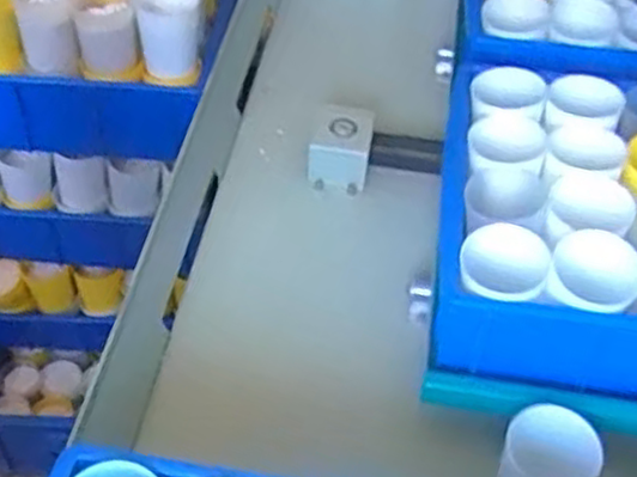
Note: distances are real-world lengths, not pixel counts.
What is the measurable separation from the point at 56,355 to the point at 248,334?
370mm

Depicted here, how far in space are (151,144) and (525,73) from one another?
15.96 inches

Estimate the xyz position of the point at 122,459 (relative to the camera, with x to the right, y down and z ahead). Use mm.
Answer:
(-116, 132, 499)

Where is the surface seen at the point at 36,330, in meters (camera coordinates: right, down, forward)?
(-0.386, 0.126, 1.149)

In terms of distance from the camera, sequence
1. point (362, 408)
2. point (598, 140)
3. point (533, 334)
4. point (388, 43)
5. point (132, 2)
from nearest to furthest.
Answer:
point (533, 334) → point (598, 140) → point (132, 2) → point (362, 408) → point (388, 43)

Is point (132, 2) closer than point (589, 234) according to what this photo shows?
No

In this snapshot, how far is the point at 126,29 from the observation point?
85.2 cm

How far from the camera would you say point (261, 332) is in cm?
105.0

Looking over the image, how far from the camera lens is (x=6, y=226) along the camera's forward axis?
102.4cm

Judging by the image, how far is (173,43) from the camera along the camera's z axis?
862 mm

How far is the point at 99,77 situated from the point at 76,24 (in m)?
0.06

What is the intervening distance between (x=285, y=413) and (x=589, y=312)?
51.9cm

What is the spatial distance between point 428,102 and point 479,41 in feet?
0.93

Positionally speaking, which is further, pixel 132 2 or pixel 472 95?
pixel 132 2

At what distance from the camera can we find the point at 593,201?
2.200 ft

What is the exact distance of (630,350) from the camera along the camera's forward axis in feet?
2.00

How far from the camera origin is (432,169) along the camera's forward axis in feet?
2.88

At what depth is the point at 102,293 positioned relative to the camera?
3.593 feet

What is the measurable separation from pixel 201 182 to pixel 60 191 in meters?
0.18

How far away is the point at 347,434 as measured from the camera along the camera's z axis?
3.269 feet

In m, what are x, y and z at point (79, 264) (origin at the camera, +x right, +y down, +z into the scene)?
(-0.304, 0.034, 1.068)

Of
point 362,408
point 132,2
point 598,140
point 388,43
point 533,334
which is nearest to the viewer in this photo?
point 533,334
